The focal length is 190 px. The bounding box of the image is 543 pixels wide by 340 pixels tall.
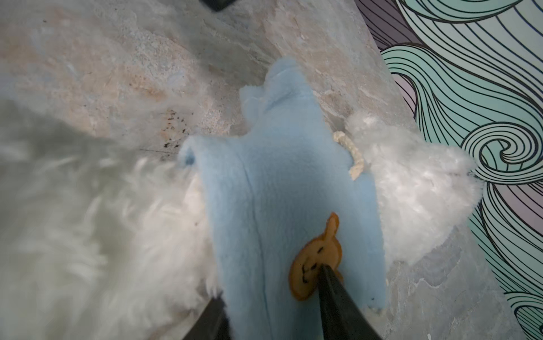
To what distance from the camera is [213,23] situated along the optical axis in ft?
0.672

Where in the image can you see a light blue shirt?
[279,191]

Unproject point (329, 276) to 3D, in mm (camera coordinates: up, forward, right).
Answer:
(-45, 84, 22)

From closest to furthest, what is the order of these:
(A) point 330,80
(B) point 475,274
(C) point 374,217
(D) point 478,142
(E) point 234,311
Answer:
1. (E) point 234,311
2. (C) point 374,217
3. (A) point 330,80
4. (B) point 475,274
5. (D) point 478,142

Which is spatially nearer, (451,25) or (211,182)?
(211,182)

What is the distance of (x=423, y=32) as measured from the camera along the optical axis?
0.370m

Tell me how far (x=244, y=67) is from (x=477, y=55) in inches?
16.07

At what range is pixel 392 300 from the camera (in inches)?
8.80

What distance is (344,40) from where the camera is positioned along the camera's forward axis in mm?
335

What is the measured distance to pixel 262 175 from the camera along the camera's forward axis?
8.2 centimetres

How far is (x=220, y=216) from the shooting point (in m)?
0.069

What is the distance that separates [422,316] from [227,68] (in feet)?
1.189

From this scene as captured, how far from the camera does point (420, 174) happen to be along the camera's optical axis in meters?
0.142

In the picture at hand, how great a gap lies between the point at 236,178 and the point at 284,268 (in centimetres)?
4.1

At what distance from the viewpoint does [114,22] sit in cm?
15.6

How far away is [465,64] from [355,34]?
0.662ft

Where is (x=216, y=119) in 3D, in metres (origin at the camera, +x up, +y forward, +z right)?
(0.041, 0.176, -0.058)

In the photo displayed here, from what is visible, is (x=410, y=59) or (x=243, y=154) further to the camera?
(x=410, y=59)
